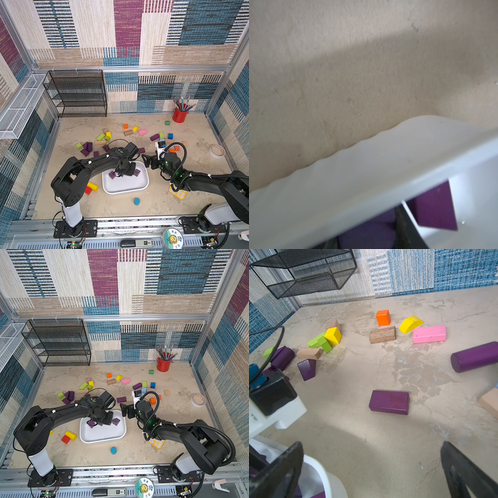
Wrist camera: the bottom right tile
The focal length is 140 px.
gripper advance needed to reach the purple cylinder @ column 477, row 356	0.128 metres
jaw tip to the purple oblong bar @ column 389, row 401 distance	0.122 metres
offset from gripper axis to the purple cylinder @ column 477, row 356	right: 0.150 metres, up: 0.017 metres
